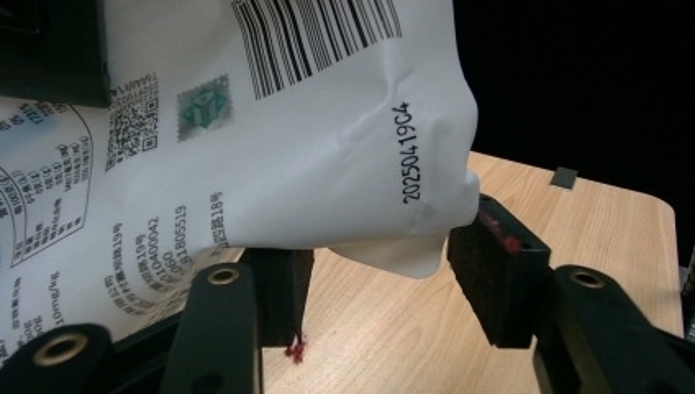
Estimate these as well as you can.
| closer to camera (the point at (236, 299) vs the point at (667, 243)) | the point at (236, 299) |
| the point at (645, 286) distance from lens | 0.251 m |
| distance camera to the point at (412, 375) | 0.200 m |
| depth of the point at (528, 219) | 0.319 m |
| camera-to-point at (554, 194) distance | 0.352 m |
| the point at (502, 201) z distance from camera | 0.346 m |
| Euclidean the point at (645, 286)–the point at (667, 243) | 0.066 m |
